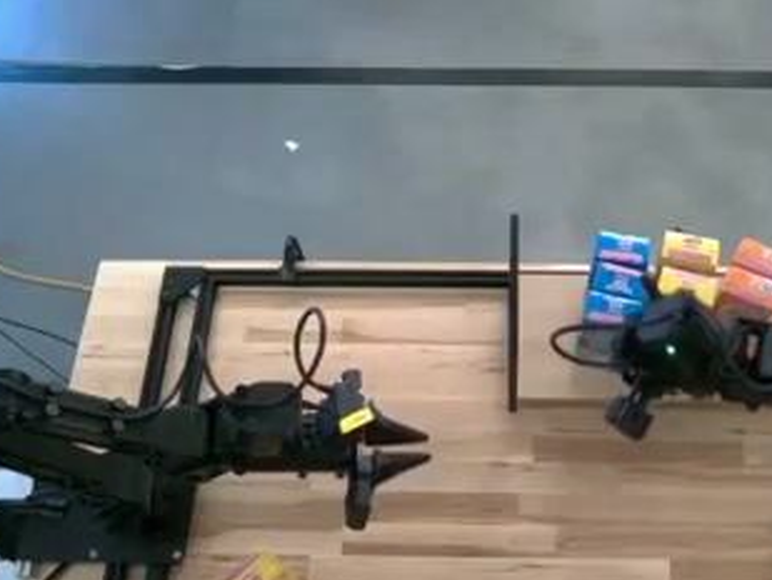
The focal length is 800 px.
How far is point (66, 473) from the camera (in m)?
0.84
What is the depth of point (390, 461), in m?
0.88
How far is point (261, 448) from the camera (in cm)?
80.1
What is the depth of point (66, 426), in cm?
73.3
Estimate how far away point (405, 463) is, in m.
0.89
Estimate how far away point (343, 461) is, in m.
0.87
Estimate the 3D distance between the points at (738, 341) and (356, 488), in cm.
41.9
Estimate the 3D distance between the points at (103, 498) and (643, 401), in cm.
62.0
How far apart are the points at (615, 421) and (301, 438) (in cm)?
35.0
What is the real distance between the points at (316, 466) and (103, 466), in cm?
24.4
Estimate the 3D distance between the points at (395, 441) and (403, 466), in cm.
4.1
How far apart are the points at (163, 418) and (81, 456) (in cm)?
13.2
